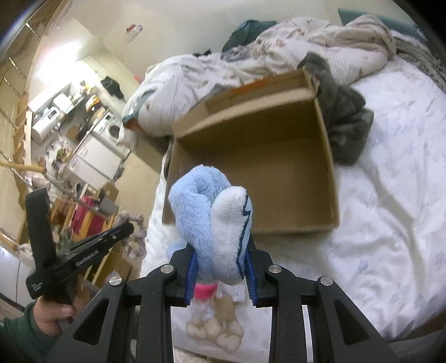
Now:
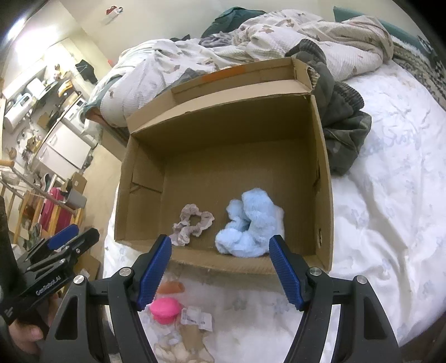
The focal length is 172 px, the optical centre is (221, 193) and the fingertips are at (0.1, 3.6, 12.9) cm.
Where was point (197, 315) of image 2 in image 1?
[231, 288]
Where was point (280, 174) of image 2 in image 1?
[299, 166]
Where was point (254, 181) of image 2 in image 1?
[279, 173]
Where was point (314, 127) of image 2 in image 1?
[319, 125]
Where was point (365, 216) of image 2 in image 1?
[374, 196]
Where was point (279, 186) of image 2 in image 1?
[299, 176]
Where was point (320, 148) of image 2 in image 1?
[324, 142]
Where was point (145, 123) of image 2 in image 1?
[187, 129]
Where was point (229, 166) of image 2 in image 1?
[259, 163]
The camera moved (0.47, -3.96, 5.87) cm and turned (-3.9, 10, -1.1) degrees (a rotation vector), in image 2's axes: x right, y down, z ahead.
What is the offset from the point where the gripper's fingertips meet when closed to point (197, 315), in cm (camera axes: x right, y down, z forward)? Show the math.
In image 1: (231, 288)
Lens distortion: too large to triangulate
Depth by eye ≈ 20.1 cm
Right of the camera ≈ -3.5 cm
Down from the camera ≈ 17.7 cm
From the fingertips = (right, down, depth) - fingertips = (-3.5, 17.7, 20.1) - (0.1, 3.6, 12.9) = (-3.6, 14.1, 7.2) cm
Would closing now pinch that exact spot? no
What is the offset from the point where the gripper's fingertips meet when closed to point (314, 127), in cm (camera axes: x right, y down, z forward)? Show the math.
In image 1: (319, 125)
Lens distortion: too large to triangulate
Depth by eye ≈ 16.1 cm
Right of the camera ≈ 10.3 cm
Down from the camera ≈ -7.4 cm
From the fingertips = (right, down, depth) - fingertips = (10.3, -7.4, 16.1) - (0.1, 3.6, 12.9) = (10.2, -11.0, 3.2) cm
Would closing now pinch that exact spot? no
